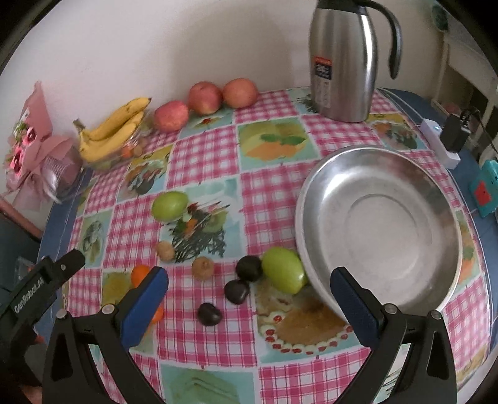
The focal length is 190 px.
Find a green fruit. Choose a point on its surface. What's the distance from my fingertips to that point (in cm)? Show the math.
Where the fingertips would meet: at (249, 266), depth ≈ 12.9 cm
Green fruit: at (282, 265), depth ≈ 16.6 cm
Forward = object depth − fingertip depth = 16.6 − 12.9 = 3.7 cm
Right of the fingertips ≈ 3.0 cm
Down from the fingertips ≈ 1.1 cm
Distance = √(forward² + right² + down²) = √(3.7² + 3.0² + 1.1²) = 4.9 cm
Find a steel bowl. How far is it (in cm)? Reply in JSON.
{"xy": [372, 213], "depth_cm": 20.3}
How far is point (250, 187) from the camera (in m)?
0.256
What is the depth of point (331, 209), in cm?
21.5
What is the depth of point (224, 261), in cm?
21.5
